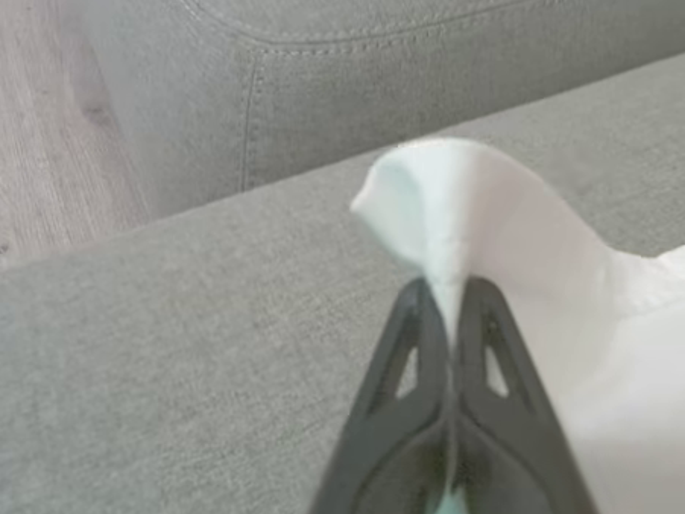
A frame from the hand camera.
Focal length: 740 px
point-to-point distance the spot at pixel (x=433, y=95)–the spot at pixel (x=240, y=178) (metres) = 0.107
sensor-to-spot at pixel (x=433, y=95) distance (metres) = 0.373
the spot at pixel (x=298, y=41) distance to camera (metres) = 0.360
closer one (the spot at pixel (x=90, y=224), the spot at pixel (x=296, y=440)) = spot at pixel (x=296, y=440)
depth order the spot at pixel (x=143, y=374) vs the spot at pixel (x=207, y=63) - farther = spot at pixel (x=207, y=63)
